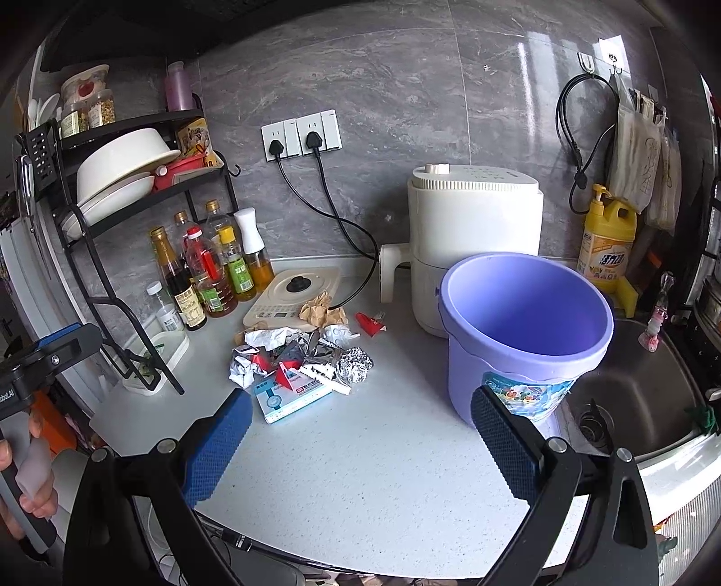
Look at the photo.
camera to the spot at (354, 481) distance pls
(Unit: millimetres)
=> It's 274 mm away.
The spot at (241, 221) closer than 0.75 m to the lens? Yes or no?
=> yes
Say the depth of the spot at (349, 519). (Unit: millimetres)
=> Around 234 mm.
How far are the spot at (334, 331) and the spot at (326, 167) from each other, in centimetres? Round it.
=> About 35 cm.
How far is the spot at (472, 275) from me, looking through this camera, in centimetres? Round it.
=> The depth is 32 cm.
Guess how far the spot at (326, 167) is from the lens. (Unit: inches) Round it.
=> 21 in.
